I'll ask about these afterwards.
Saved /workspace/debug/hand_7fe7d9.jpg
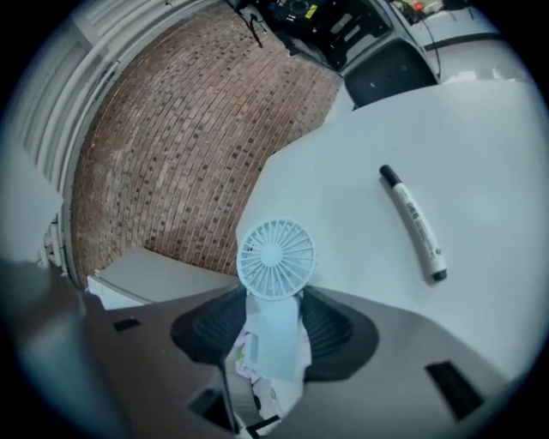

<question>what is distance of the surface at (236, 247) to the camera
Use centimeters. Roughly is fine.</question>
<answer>Somewhere near 115 centimeters.</answer>
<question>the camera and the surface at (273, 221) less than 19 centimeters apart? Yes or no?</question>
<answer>yes</answer>
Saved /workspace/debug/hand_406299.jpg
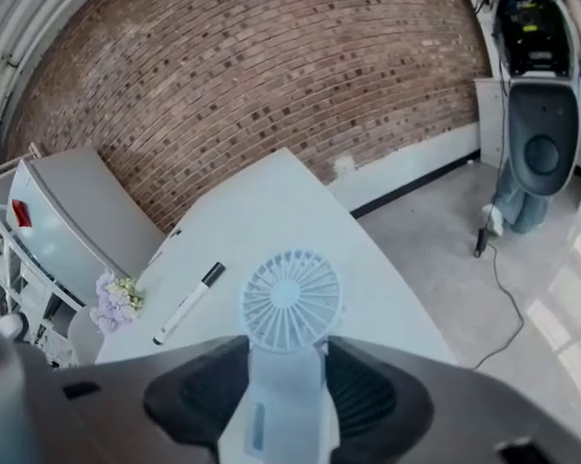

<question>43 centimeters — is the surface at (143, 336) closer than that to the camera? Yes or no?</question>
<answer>yes</answer>
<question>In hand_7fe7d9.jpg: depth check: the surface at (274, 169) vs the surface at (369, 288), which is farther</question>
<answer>The surface at (274, 169) is the more distant one.</answer>
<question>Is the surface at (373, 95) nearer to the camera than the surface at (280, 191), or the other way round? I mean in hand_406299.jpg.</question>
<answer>The surface at (280, 191) is in front.</answer>
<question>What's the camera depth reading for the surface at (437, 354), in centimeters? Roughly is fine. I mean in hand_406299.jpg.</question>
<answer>The depth is 8 centimeters.</answer>
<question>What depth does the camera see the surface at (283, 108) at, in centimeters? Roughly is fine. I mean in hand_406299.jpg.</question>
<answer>100 centimeters, roughly.</answer>
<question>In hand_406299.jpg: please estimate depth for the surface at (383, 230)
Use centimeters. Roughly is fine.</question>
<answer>119 centimeters.</answer>
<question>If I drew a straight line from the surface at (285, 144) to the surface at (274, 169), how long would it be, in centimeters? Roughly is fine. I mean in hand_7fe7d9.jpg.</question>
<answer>Straight line: 64 centimeters.</answer>
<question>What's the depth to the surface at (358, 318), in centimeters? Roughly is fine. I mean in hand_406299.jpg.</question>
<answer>I'd estimate 12 centimeters.</answer>
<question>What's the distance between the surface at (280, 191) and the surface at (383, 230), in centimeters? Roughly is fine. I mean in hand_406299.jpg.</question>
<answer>~103 centimeters</answer>
